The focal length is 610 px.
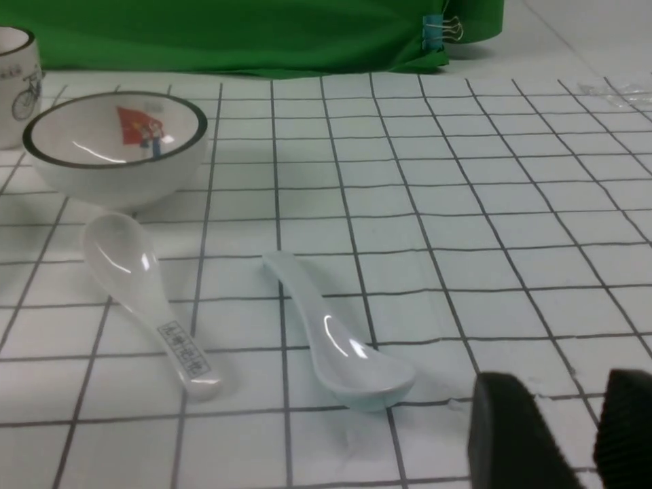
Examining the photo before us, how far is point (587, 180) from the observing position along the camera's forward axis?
1.542 ft

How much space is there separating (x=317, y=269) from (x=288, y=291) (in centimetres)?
2.7

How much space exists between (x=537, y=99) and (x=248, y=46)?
28.7cm

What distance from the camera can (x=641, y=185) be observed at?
1.529 ft

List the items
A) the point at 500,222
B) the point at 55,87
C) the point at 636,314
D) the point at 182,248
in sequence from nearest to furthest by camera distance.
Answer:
1. the point at 636,314
2. the point at 182,248
3. the point at 500,222
4. the point at 55,87

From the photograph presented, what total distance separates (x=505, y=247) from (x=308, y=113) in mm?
238

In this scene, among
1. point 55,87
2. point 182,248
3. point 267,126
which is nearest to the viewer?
point 182,248

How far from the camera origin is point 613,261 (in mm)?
388

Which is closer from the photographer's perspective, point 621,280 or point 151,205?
point 621,280

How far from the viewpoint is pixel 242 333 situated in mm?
330

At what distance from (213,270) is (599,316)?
225 mm

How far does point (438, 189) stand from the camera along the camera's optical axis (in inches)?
17.92

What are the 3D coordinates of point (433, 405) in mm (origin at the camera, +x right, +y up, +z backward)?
(52, -77, -293)

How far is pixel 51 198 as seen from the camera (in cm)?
43.2

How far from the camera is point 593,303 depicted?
35.5 cm

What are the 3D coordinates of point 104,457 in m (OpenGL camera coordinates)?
(-0.095, -0.092, -0.267)

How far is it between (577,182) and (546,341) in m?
0.186

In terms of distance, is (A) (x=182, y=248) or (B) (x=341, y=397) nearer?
(B) (x=341, y=397)

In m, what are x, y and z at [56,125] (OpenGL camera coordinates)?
(-0.181, 0.080, -0.421)

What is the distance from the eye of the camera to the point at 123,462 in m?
0.265

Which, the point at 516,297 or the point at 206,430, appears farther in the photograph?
the point at 516,297

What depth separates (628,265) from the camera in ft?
1.261

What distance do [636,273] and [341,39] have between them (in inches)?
14.65
